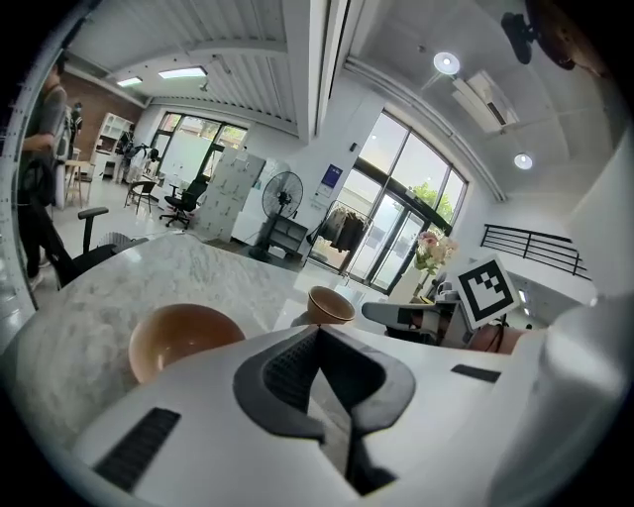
> what is distance of point column 243, row 132 to the camera
In metres, please.
2.82
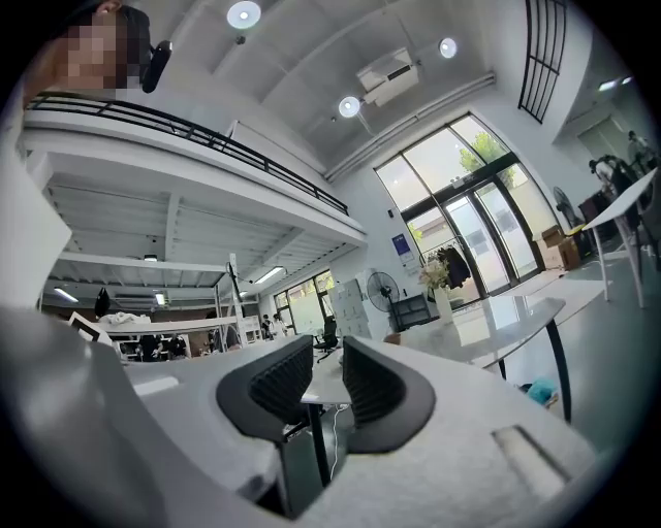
> what is distance of point column 314, row 273 to the camera
In metres, please.
5.32
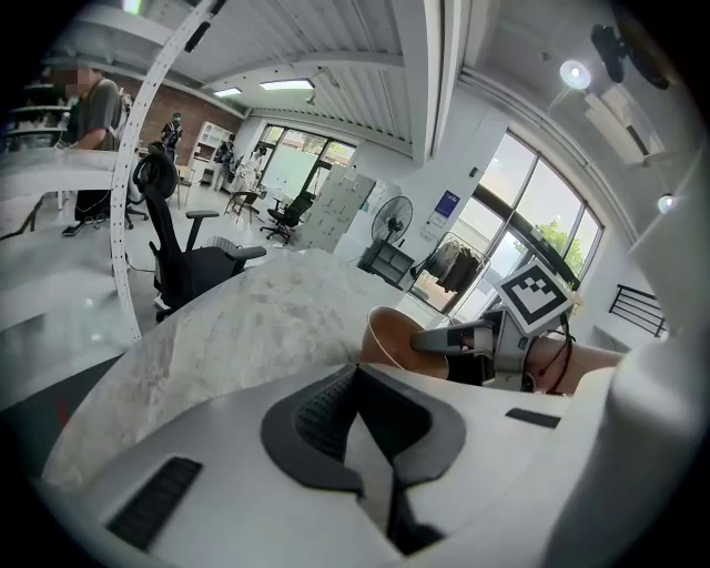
> what is distance of point column 298, row 331 to the camera
In metres, please.
0.19
